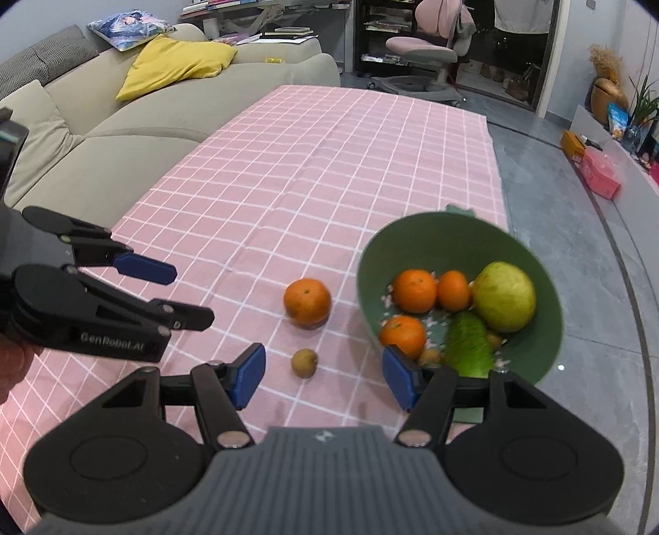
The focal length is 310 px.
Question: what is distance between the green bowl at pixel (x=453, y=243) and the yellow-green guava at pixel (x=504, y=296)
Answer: 86 mm.

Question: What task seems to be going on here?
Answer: Fruit seems to be getting moved between the table and the bowl with a gripper.

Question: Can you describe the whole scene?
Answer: A table with a pink and white checked cloth stands in a room with a pale sofa on the left and a pink office chair at the back. A green bowl on the table holds orange fruits, a large yellow-green fruit, a green vegetable or fruit and some small brown ones, while one orange fruit and one small brown fruit lie on the cloth. Black gripper parts with blue tips fill the bottom of the view, and another similar gripper is held at the left.

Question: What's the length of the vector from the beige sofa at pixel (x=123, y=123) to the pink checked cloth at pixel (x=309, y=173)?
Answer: 723 mm.

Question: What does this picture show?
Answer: A black gripper with blue tips is held over a table in a living room, where a bowl of fruit sits on a checked cloth.

